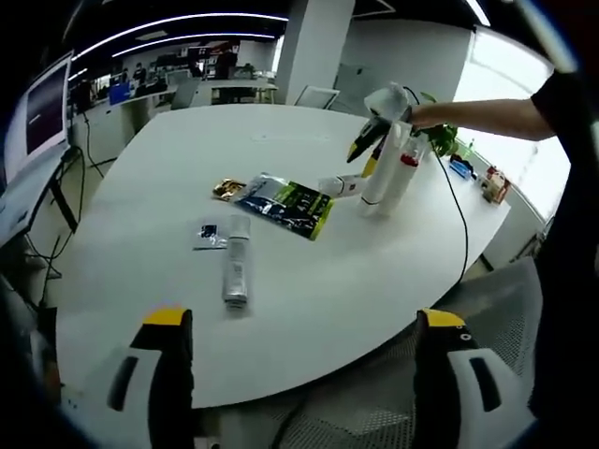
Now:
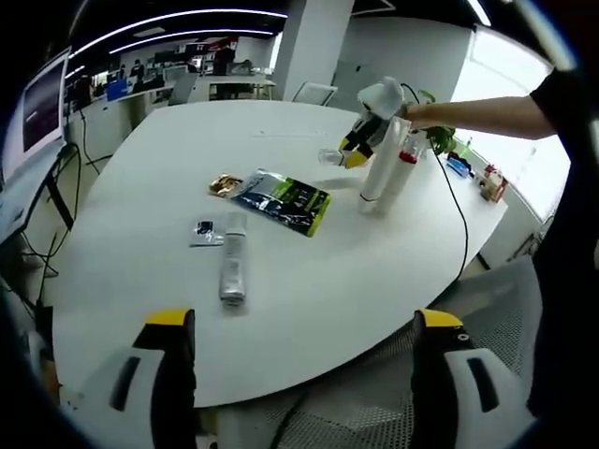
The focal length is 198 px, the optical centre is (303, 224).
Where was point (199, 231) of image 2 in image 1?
[203, 234]
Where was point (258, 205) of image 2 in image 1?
[262, 209]
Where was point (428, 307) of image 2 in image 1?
[431, 307]
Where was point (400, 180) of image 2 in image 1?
[401, 183]
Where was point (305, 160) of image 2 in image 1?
[308, 164]
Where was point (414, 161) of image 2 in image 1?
[415, 164]
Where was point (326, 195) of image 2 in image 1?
[328, 198]
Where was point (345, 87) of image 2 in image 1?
[347, 90]
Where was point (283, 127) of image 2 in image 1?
[285, 131]
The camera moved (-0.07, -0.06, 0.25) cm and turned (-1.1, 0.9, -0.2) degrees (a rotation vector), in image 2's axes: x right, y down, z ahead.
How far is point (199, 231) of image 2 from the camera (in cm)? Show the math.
Match in image 1: (203, 234)
Lens distortion: too large to triangulate
Estimated depth ≈ 25.8 cm
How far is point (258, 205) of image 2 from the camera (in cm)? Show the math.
Match in image 1: (262, 209)
Lens distortion: small
With the camera's turn undone = (262, 209) rotated by (1.1, -0.9, 0.2) degrees = (259, 205)
Disparity in x = 259 - 258 = 1 px, too small to triangulate
Estimated depth ≈ 31.7 cm
